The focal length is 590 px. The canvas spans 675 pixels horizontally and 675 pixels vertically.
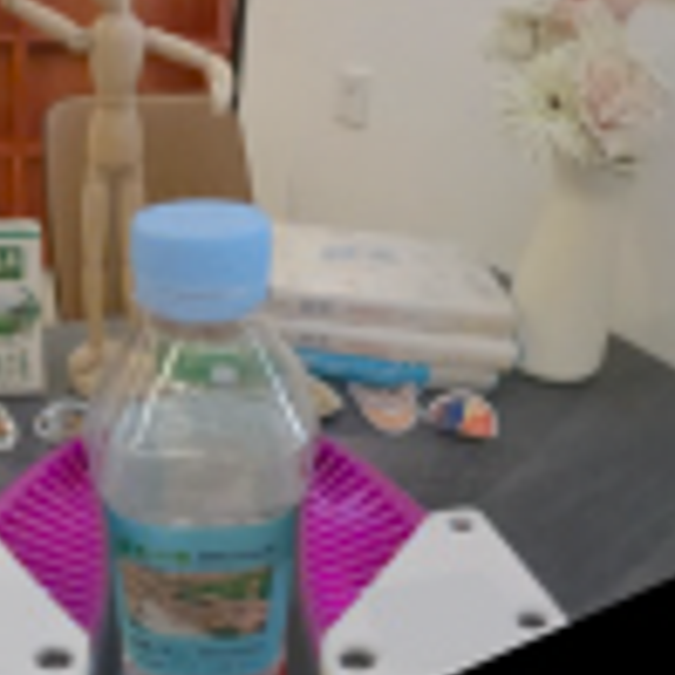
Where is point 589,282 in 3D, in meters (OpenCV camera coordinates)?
(0.234, -0.036, 0.512)

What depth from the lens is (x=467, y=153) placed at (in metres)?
0.802

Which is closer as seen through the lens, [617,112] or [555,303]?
[617,112]

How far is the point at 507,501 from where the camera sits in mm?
401

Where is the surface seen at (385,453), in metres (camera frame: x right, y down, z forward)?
(0.038, 0.086, 0.436)

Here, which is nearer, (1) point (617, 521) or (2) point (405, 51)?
(1) point (617, 521)

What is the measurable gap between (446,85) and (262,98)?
0.552 metres

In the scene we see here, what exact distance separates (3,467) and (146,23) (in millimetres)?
2300

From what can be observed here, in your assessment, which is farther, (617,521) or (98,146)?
(617,521)

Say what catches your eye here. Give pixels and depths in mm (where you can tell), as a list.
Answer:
- clear plastic box [398, 303]
- wooden mannequin [98, 85]
- clear plastic water bottle [207, 487]
- small carton [10, 303]: 367 mm
- dark table [589, 467]: 438 mm

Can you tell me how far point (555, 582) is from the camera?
0.330 meters

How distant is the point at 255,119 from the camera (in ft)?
4.089

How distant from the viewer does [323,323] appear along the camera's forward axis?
0.486m

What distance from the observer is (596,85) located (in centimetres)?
39.9

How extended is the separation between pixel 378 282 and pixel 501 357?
125mm

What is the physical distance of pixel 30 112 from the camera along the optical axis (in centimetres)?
202.5

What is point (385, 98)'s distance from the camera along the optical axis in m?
0.908

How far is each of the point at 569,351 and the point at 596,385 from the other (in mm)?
60
